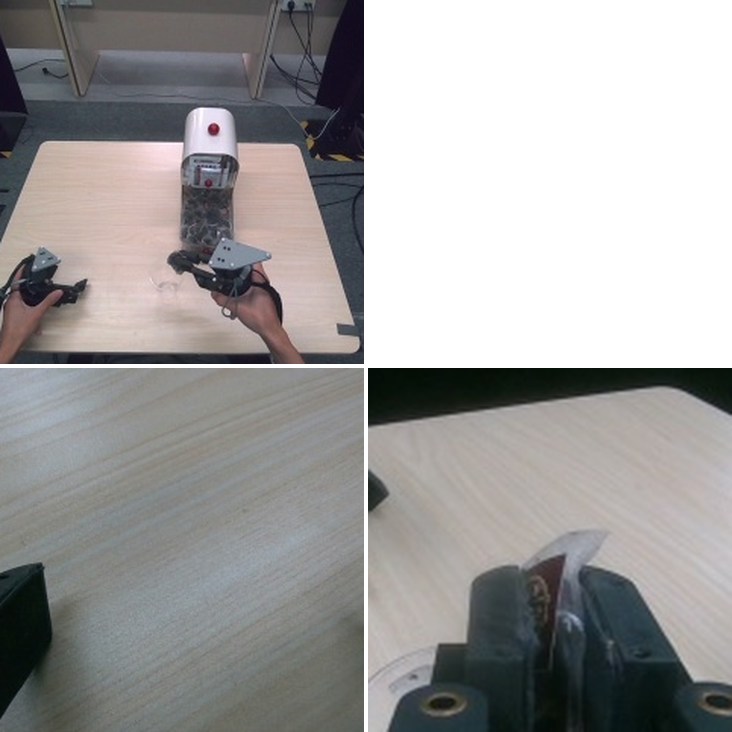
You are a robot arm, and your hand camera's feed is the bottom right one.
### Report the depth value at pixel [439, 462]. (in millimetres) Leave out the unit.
467

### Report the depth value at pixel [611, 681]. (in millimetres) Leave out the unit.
77

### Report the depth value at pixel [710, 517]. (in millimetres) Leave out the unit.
449

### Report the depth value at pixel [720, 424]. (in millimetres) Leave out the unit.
603

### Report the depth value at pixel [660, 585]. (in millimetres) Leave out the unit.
371

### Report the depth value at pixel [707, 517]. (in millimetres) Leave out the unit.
448

